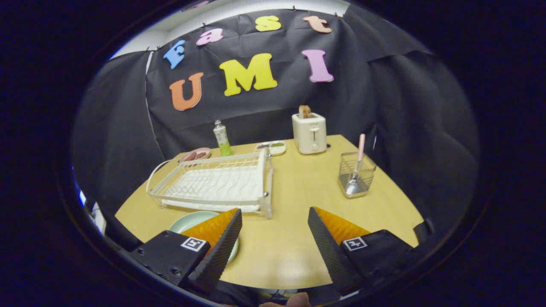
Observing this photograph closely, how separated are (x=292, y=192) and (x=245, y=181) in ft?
0.57

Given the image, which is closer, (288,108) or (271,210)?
(271,210)

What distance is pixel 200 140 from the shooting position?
90.2 centimetres

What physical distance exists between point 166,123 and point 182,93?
1.065 ft

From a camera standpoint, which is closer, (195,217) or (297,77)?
(195,217)

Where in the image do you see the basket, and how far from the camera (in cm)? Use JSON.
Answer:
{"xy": [356, 175], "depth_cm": 29.9}

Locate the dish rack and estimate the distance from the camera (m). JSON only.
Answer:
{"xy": [213, 183], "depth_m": 0.457}

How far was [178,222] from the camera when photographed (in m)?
0.25

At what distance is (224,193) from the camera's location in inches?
15.74

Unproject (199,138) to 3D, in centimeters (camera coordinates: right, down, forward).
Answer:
(-57.0, -15.6, 89.3)

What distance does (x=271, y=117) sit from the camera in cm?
84.5

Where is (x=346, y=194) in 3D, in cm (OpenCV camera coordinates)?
(17.5, 10.9, 30.5)

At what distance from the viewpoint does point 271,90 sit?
759 millimetres

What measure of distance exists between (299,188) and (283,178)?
7.7 centimetres

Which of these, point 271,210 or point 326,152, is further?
point 326,152

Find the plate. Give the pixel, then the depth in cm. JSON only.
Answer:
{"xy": [192, 221], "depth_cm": 27.5}

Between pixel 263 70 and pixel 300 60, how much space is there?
248mm

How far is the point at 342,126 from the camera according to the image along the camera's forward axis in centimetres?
87.6

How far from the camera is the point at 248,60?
64.2 centimetres

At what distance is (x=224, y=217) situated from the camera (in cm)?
11.5
